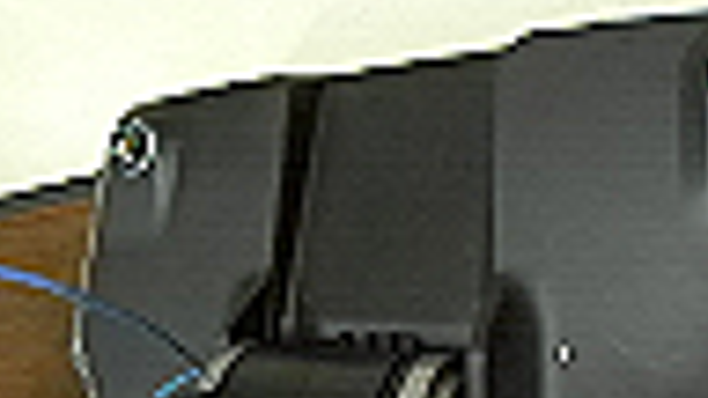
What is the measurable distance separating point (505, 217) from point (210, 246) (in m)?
0.271

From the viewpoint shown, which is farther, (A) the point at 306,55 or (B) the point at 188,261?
(A) the point at 306,55

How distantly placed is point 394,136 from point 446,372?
23.3cm

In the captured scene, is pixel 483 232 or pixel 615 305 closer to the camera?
pixel 615 305

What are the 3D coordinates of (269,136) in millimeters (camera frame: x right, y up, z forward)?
(-74, 55, 590)

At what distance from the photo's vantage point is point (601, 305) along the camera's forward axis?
16.39 inches

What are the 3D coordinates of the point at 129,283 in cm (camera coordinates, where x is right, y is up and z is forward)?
(-21.2, -8.1, 64.0)

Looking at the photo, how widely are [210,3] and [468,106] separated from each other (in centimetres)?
55.9

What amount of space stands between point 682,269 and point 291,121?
0.336 m

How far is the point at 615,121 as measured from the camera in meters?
0.436

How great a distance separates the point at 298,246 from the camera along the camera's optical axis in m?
0.578

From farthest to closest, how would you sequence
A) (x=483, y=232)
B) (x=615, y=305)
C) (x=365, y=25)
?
(x=365, y=25) > (x=483, y=232) > (x=615, y=305)

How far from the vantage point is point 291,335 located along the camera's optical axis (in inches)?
22.00

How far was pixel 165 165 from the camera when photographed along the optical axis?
0.644m

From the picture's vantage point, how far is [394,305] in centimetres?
51.9

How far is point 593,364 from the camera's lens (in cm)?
41.1

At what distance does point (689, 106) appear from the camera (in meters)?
0.415

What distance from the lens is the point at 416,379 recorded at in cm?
39.2

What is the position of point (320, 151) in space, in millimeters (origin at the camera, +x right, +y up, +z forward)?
(-29, 43, 604)

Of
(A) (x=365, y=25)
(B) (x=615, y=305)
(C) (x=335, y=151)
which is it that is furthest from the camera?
(A) (x=365, y=25)

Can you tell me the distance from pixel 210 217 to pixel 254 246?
0.202 ft

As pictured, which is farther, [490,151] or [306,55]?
[306,55]

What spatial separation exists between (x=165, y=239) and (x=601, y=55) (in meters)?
0.409
